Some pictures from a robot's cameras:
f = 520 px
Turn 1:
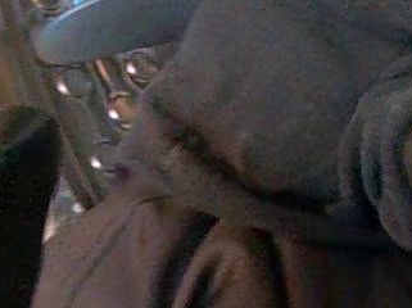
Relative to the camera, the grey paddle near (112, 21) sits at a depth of 0.310 m.
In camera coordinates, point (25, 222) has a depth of 0.075 m.
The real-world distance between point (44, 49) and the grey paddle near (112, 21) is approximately 0.044 m.
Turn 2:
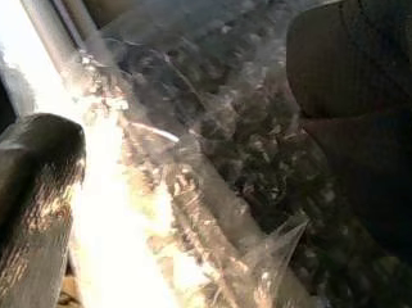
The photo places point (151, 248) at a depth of 0.124 m.
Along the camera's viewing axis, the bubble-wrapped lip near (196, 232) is 0.123 m out.
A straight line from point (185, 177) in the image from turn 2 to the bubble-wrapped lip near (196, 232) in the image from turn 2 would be 0.015 m long.
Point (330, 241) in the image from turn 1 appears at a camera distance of 0.123 m.
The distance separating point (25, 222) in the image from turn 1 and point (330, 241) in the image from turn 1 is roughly 0.074 m.
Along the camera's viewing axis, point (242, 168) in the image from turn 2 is 0.133 m out.
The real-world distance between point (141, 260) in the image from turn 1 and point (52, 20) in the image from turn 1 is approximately 0.226 m.
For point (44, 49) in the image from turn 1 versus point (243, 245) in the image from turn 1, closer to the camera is point (243, 245) in the image from turn 1.
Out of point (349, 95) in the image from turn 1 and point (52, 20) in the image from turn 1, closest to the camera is point (349, 95) in the image from turn 1.
